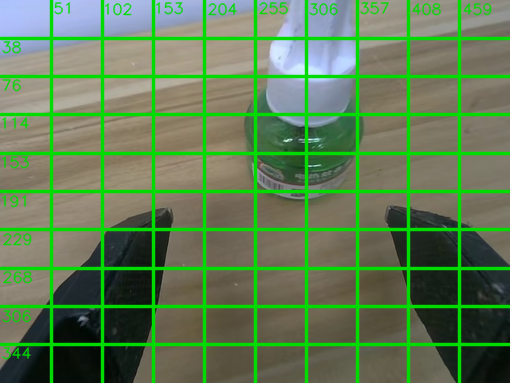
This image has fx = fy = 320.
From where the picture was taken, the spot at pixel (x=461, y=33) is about seven inches away.
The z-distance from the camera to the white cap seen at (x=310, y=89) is three inches.
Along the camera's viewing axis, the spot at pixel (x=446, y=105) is six inches out.
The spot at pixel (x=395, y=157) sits five inches from the camera.
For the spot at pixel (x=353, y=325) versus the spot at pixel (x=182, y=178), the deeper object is the spot at pixel (x=182, y=178).
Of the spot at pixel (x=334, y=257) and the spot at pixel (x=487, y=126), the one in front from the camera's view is the spot at pixel (x=334, y=257).
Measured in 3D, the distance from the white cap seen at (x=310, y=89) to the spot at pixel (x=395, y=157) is three inches.
